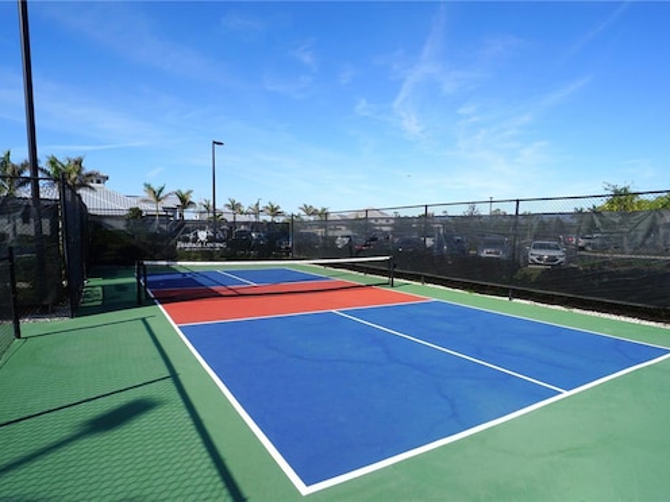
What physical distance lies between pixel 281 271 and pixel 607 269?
12558 millimetres

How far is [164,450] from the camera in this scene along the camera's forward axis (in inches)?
140

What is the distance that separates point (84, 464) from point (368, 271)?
15.3m

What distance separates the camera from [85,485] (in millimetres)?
3043

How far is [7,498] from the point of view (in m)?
2.88

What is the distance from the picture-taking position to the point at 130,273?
17.3 m

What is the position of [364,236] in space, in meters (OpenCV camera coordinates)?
(1.21, -0.59, 16.94)

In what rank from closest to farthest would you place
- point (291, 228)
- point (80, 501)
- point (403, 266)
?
point (80, 501) < point (403, 266) < point (291, 228)

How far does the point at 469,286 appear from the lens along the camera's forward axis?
44.0 ft

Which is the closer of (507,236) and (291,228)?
(507,236)

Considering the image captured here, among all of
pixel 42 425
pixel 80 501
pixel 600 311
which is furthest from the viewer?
pixel 600 311

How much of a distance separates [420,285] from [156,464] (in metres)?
12.1

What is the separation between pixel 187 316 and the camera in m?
8.77

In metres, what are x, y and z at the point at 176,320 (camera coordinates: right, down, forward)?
(-3.37, 1.48, 8.40)

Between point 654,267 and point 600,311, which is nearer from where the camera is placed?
point 654,267

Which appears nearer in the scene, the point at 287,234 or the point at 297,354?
the point at 297,354

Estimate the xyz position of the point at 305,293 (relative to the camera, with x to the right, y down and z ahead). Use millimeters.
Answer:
(-901, 1308, 12239)

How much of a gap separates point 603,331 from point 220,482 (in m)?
8.10

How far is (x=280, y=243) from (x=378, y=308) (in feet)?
45.8

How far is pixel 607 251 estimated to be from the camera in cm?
922

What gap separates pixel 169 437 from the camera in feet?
12.3

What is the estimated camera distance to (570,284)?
982 cm

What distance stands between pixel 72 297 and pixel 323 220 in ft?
39.9
